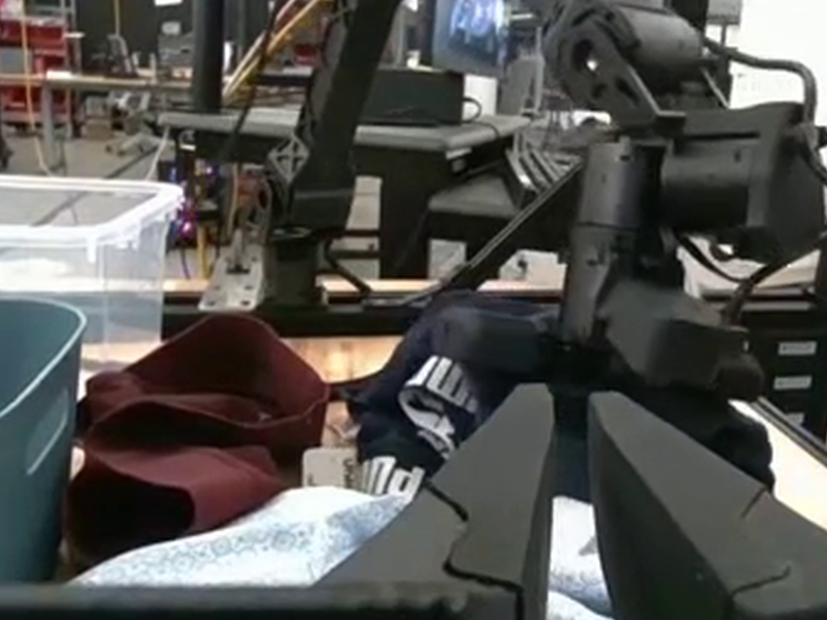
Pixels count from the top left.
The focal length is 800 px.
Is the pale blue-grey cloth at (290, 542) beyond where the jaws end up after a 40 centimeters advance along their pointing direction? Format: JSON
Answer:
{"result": false}
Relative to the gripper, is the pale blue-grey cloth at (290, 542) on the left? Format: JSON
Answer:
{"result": true}
